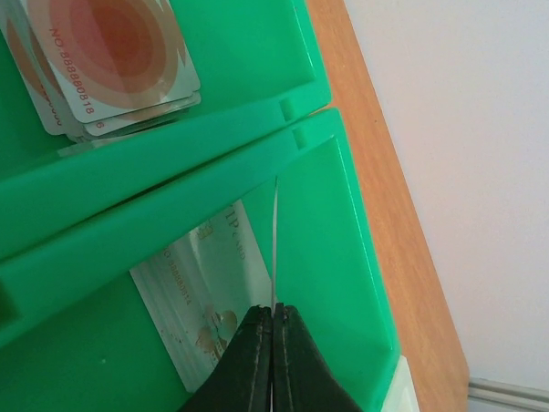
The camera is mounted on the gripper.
If you measured straight from the surface at (98, 387) to the surface at (211, 144) with a ruler, what would you get in centimeters? A rough figure will do. Don't use digits.
Eleven centimetres.
If you measured straight from the surface at (444, 135) to the surface at (318, 68) with a ruler, what would you get in centimeters? A rough figure will do. Don't use digits.
Thirty-two centimetres.
If you measured straight from the surface at (427, 65) to the surface at (253, 106) with a ruler, what would you get in centimeters? A rough figure will do. Don't use digits.
Thirty-three centimetres.
